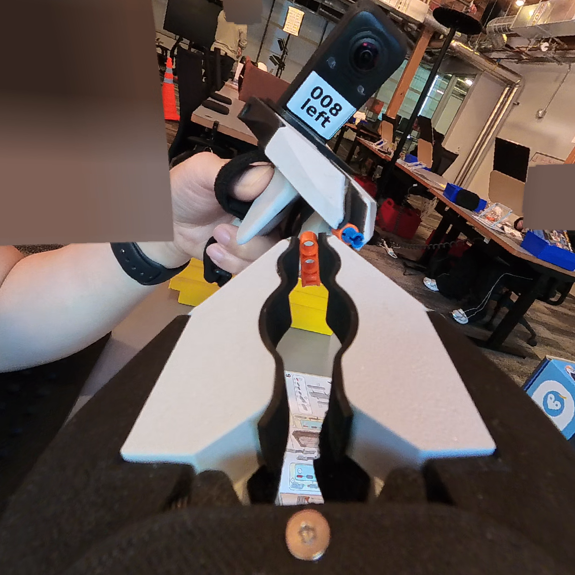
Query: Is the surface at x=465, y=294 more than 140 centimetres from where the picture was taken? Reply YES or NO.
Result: YES
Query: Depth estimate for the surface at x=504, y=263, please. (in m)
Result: Around 2.315 metres
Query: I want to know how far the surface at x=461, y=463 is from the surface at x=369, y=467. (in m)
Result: Around 0.020 metres
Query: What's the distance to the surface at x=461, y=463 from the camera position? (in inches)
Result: Around 2.4 inches
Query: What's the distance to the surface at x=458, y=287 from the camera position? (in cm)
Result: Around 289.7 centimetres
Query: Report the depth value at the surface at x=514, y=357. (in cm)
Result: Around 253.6 centimetres
